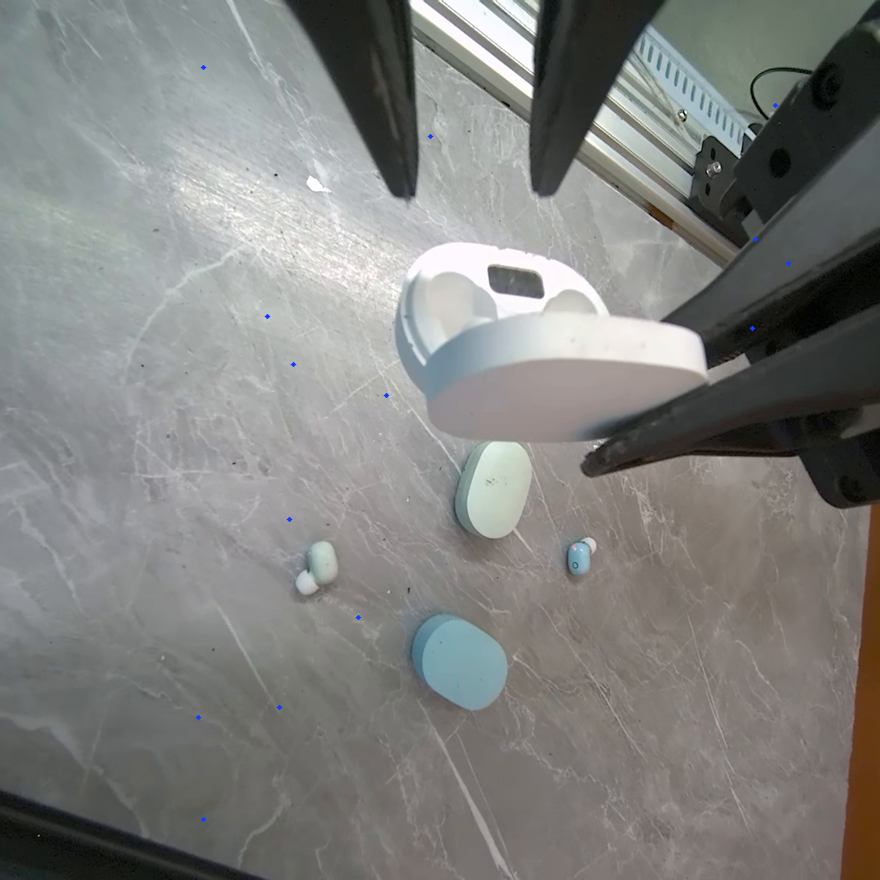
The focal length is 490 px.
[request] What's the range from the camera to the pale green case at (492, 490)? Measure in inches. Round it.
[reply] Around 12 inches
